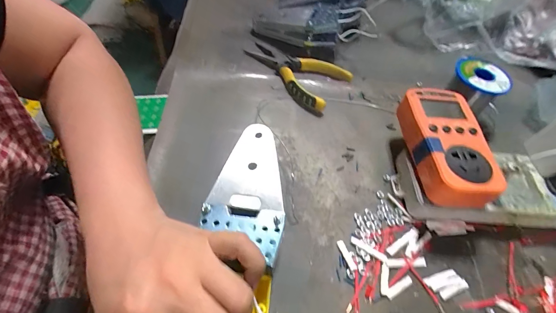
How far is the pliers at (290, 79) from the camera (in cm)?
40.6
